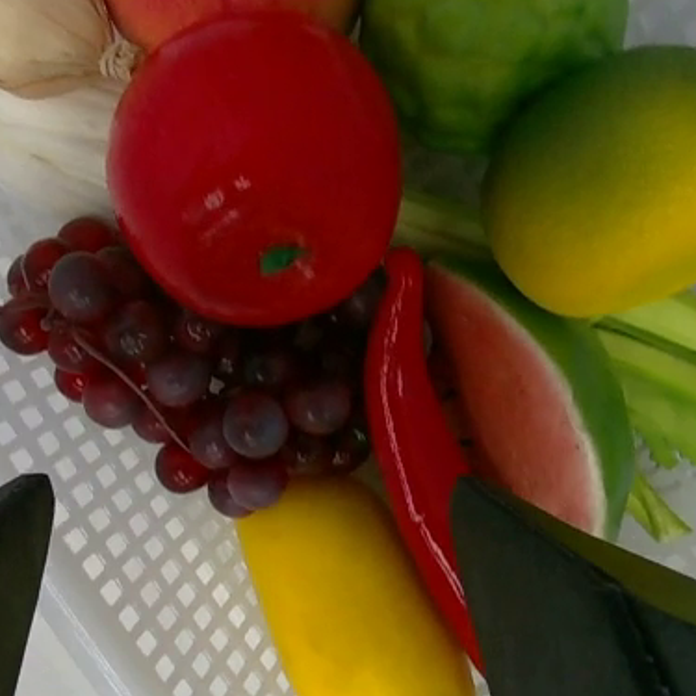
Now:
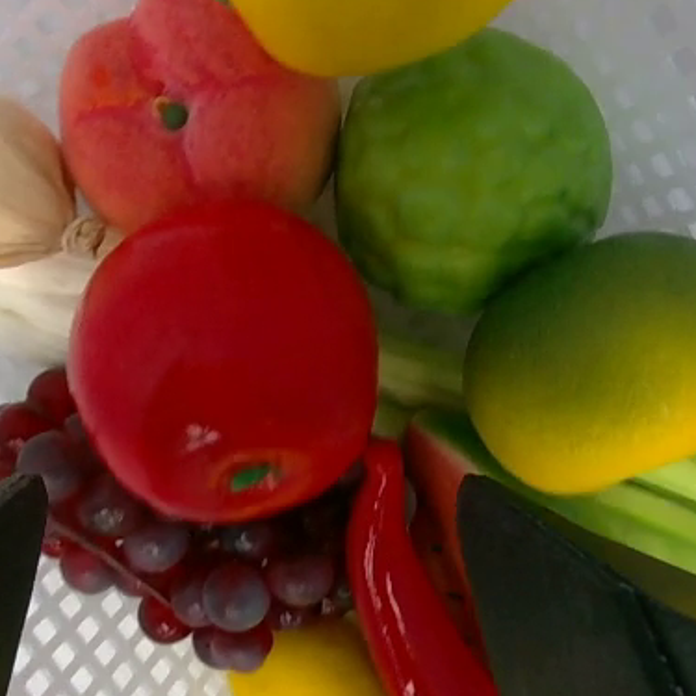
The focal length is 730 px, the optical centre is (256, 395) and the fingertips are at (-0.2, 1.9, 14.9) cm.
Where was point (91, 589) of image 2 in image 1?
[114, 422]
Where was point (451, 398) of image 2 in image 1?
[467, 245]
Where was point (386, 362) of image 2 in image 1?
[406, 201]
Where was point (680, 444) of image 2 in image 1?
[691, 227]
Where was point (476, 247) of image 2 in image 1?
[498, 58]
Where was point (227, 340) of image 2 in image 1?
[261, 121]
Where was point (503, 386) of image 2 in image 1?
[520, 190]
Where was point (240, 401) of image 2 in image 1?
[271, 183]
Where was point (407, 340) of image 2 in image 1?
[423, 191]
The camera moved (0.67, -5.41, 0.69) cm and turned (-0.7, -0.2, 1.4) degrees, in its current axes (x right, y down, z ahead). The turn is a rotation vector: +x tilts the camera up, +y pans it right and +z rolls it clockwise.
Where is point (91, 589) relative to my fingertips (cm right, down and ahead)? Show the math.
Same point in image 1: (114, 422)
Lens distortion: small
Corrected for the turn = (114, 422) rotated by (0.7, 0.2, -1.4) degrees = (117, 416)
Disparity in y = 416 − 589 = -173 px
Pixels from centre = 416 − 395 = 21 px
Depth = (focal length × move down − pixels from centre × move ahead) ÷ disparity = (730 × (-5.41) − 21 × 0.69) ÷ (-173) = (-3949.3 − 14.49) ÷ (-173) = -3963.79 ÷ (-173) = 22.9 cm
Right of the camera = (x − centre x) × depth ÷ focal length = (91 − 256) × 22.9 ÷ 730 = -5.2 cm
Down from the camera = (y − centre y) × depth ÷ focal length = (589 − 395) × 22.9 ÷ 730 = 6.1 cm
Offset = (right, down, depth) − fingertips = (-5.2, 6.1, 22.9) − (-0.2, 1.9, 14.9) = (-5.0, 4.2, 8.0) cm
Between the fingers? no
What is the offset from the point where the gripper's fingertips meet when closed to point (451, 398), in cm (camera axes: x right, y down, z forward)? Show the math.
Same point in image 1: (467, 245)
Lens distortion: small
Corrected for the turn = (467, 245) rotated by (0.7, 0.2, -1.4) degrees = (466, 230)
Disparity in y = 230 − 398 = -168 px
Pixels from centre = 230 − 395 = -165 px
Depth = (focal length × move down − pixels from centre × move ahead) ÷ disparity = (730 × (-5.41) − (-165) × 0.69) ÷ (-168) = (-3949.3 − (-113.85)) ÷ (-168) = -3835.45 ÷ (-168) = 22.8 cm
Right of the camera = (x − centre x) × depth ÷ focal length = (451 − 256) × 22.8 ÷ 730 = 6.1 cm
Down from the camera = (y − centre y) × depth ÷ focal length = (398 − 395) × 22.8 ÷ 730 = 0.1 cm
Offset = (right, down, depth) − fingertips = (6.1, 0.1, 22.8) − (-0.2, 1.9, 14.9) = (6.3, -1.8, 7.9) cm
Between the fingers? no
